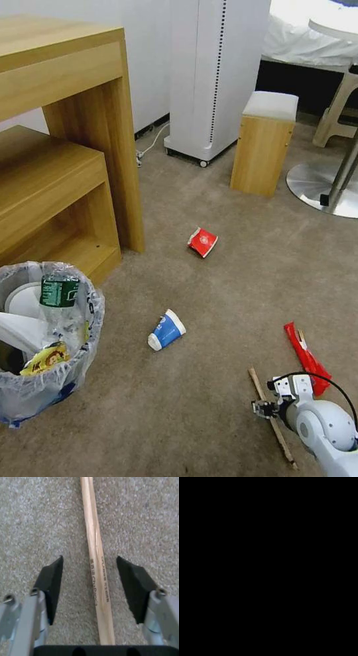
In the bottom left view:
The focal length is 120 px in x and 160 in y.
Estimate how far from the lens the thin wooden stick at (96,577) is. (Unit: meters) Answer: I'd say 0.151 meters.
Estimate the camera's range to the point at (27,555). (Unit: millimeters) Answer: I'd say 173 millimeters.
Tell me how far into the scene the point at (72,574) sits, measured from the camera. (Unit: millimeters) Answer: Around 172 millimeters.
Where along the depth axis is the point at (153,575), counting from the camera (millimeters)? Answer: 170 millimeters from the camera.
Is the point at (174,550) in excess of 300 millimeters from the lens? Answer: no
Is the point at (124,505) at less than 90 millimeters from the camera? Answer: no
